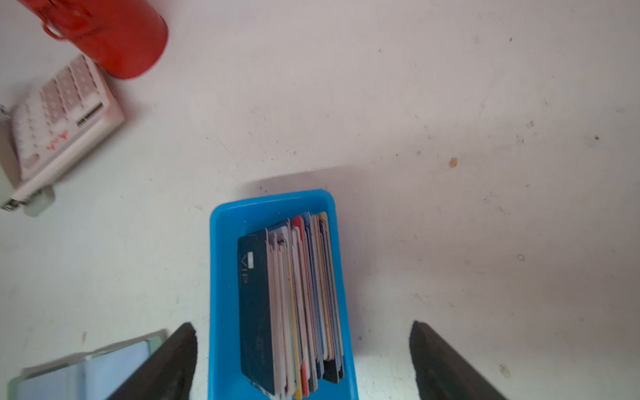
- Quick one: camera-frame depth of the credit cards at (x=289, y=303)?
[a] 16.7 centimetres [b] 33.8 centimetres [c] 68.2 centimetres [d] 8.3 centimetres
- a
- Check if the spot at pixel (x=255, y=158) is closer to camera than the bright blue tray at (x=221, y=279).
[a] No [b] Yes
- a
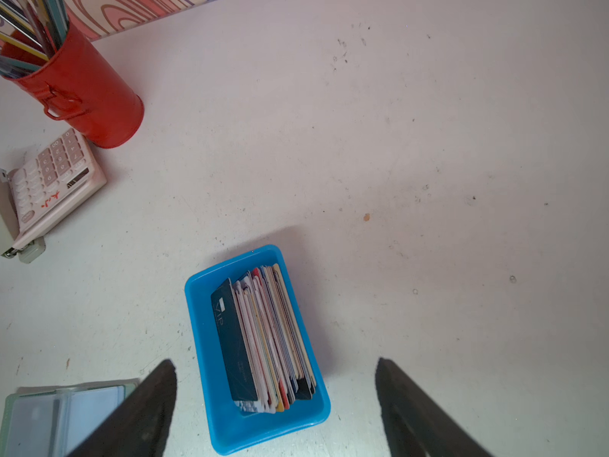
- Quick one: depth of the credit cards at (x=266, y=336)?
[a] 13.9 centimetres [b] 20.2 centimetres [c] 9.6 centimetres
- b
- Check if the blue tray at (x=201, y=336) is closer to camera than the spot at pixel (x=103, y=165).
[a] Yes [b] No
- a
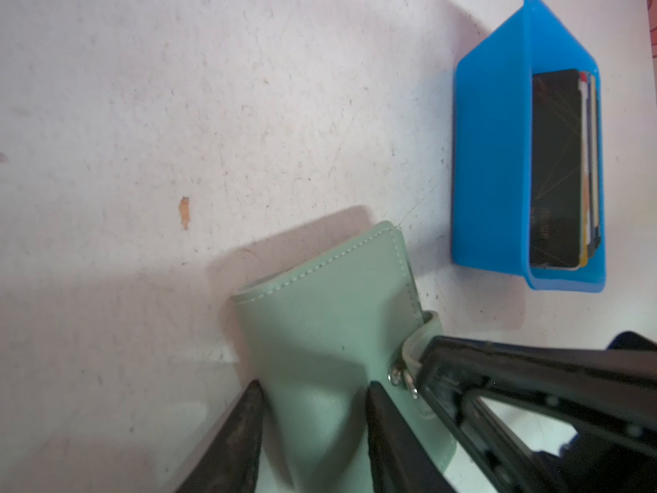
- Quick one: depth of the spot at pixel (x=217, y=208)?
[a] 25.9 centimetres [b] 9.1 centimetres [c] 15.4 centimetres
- b
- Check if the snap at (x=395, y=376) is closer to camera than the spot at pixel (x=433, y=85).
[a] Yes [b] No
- a
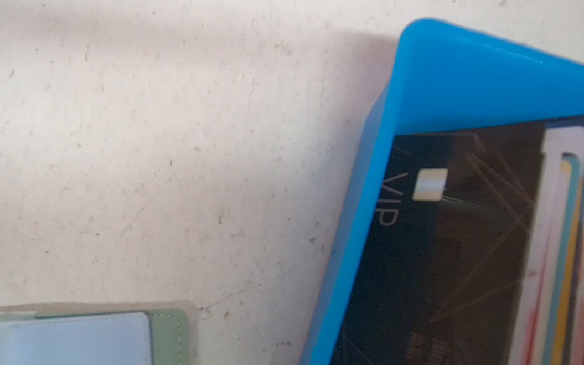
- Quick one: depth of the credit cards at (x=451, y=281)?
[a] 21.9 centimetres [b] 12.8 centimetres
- b
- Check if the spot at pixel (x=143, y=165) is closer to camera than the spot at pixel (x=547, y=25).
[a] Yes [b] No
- a
